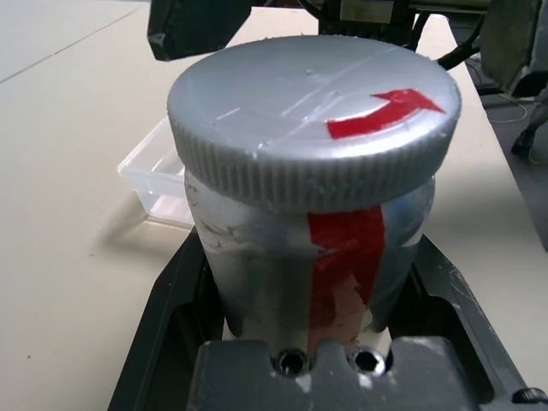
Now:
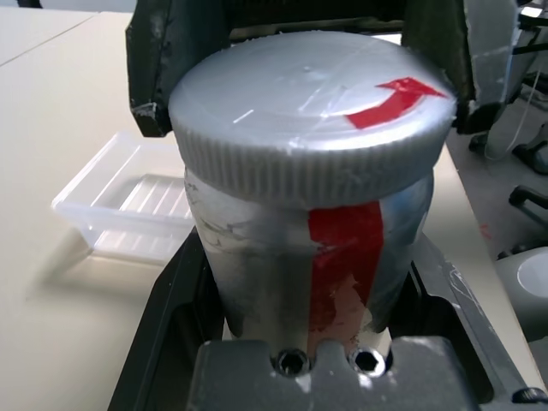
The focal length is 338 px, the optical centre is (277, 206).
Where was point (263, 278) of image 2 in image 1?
on the gripper
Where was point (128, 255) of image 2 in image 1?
[180, 222]
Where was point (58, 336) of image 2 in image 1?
[118, 290]
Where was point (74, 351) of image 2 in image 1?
[133, 303]
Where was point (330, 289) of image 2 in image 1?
on the gripper
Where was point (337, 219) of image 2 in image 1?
on the gripper
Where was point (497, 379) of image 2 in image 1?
on the gripper
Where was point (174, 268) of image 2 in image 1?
on the gripper
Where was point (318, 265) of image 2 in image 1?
on the gripper
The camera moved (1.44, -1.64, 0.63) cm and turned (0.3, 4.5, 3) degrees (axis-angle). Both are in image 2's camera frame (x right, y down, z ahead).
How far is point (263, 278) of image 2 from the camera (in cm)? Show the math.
In image 1: it moves with the camera, so can't triangulate
Estimated depth ≈ 6.9 cm
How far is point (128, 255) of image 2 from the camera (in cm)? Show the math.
In image 1: (180, 222)
Lens distortion: small
Corrected for the turn = (180, 222) rotated by (-0.3, -4.5, -3) degrees = (152, 230)
Shift in y = 230 - 255 = -25 px
Pixels from centre = 230 - 206 = 24 px
Depth = (focal length × move down - pixels from centre × move ahead) / shift = (338 × (-1.64) - 24 × 0.63) / (-25) = (-554.32 - 15.12) / (-25) = -569.44 / (-25) = 22.8 cm
